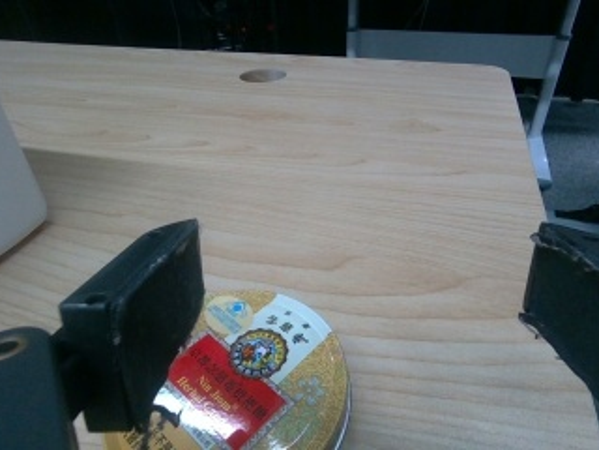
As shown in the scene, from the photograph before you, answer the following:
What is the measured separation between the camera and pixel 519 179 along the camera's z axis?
245mm

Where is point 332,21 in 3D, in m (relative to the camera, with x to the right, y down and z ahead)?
(0.139, -0.848, 1.687)

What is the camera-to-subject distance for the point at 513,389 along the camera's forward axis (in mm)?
135

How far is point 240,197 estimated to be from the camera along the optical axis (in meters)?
0.243

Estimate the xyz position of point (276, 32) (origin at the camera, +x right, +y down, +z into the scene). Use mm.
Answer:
(-97, -820, 1740)

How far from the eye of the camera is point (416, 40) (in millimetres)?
1173

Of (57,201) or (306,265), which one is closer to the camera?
(306,265)

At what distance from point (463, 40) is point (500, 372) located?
4.072 ft

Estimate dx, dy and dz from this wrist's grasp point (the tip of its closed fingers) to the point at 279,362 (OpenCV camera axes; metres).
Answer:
(-0.021, 0.036, 0.014)

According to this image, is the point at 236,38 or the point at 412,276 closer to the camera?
the point at 412,276

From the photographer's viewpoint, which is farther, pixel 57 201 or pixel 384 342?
pixel 57 201

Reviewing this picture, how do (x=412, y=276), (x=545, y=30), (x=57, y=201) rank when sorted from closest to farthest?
1. (x=412, y=276)
2. (x=57, y=201)
3. (x=545, y=30)

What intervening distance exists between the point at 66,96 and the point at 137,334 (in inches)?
16.54

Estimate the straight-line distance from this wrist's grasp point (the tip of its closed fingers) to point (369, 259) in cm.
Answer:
8.4

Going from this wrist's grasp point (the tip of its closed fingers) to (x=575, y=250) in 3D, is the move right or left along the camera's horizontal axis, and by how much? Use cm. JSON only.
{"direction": "right", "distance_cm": 3.8}

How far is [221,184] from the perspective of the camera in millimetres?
256

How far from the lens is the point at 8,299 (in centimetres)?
18.8

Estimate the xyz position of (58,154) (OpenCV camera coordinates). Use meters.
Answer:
(-0.174, -0.051, 0.305)

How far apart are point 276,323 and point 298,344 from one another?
1.2cm

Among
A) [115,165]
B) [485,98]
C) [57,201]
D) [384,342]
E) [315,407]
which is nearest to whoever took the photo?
[315,407]

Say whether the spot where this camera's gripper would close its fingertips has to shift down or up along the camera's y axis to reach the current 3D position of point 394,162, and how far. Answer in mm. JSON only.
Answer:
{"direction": "up", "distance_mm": 48}

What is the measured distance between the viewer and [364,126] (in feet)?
1.038

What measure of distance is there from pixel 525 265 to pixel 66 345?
0.606ft

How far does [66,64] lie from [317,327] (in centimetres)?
52.4

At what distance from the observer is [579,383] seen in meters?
0.135

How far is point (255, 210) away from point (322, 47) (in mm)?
1703

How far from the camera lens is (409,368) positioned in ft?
0.474
